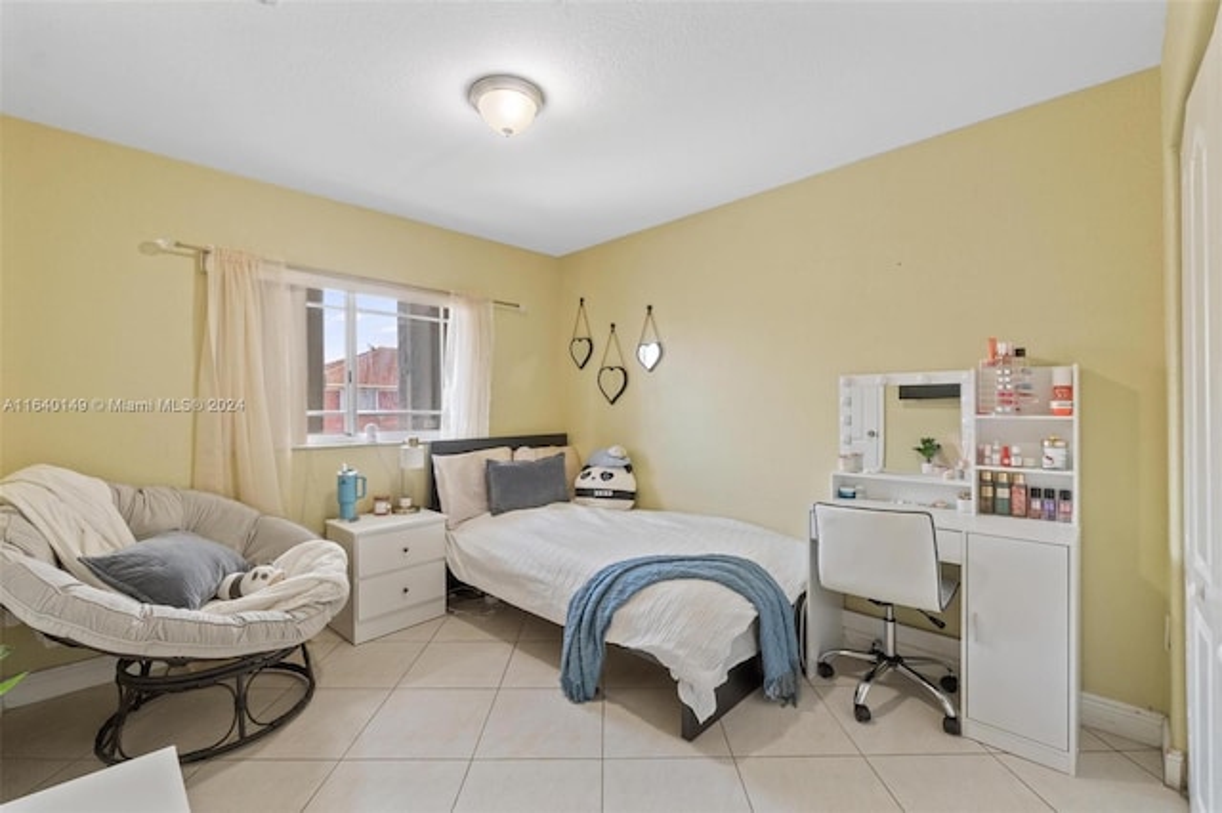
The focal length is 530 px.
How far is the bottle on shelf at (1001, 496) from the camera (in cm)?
235.4
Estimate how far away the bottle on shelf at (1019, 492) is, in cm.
231.6
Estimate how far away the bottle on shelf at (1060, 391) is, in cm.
219.3
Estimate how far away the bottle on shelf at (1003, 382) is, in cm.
232.4
